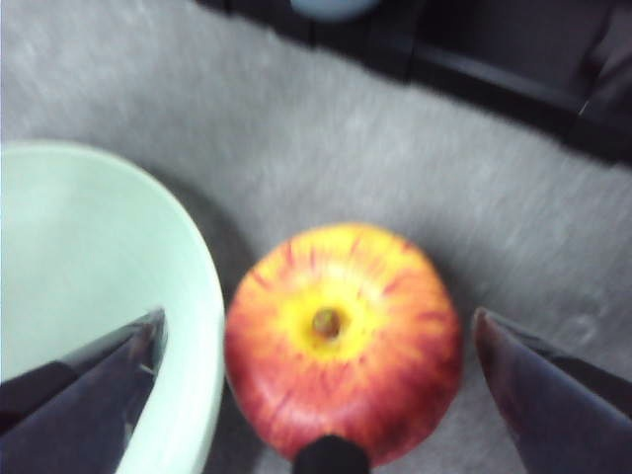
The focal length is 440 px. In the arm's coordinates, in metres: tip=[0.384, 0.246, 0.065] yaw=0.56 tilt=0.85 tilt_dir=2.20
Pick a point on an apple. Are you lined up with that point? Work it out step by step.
Apple: at (341, 341)
Where the gripper would land if it went straight down: (323, 321)
Error right in the image ≈ 0.006 m
Error up in the image ≈ -0.010 m
Image right, in the arm's axes = (cos(yaw), sin(yaw)) = (cos(0.56), sin(0.56)) = (0.847, 0.531)
Image up, in the arm's axes = (-sin(yaw), cos(yaw)) = (-0.531, 0.847)
Move = error right × image right + error up × image up = 0.006 × (0.847, 0.531) + (-0.010) × (-0.531, 0.847) = (0.010, -0.005) m
New position = tip + move = (0.384, 0.246) + (0.010, -0.005) = (0.394, 0.241) m
Distance to move = √(0.010² + (-0.005)²) = 0.011 m
Lined up (within 0.02 m)? 0.011 < 0.02, so yes
